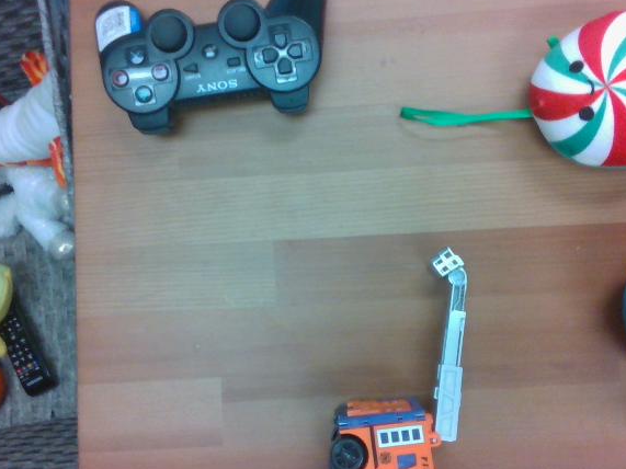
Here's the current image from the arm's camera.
<question>At what distance from the camera does the striped ball at (596, 89) appear? A rough figure will do. Reply in plain English.</question>
<answer>The striped ball at (596, 89) has a depth from the camera of 41 cm.</answer>
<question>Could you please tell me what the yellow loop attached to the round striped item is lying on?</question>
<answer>The loop is actually green, and it's lying on the wooden surface.</answer>
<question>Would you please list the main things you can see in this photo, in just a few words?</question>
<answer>Game controller, striped round toy, toy vehicle, remote control, white plush-like items.</answer>
<question>Would you say the toy car at (385, 457) lies more than 90 cm from where the camera is? Reply YES or NO.</question>
<answer>NO</answer>
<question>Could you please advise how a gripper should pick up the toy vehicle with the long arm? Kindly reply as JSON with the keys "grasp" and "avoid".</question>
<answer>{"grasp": "hold the vehicle gently by its main body", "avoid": "pulling or lifting by the long thin arm, which may bend or come off"}</answer>
<question>dist the game controller at (214, 56) to point (105, 358)? A rough figure will do. Reply in plain English.</question>
<answer>The direct distance between the game controller at (214, 56) and point (105, 358) works out to 22 cm.</answer>
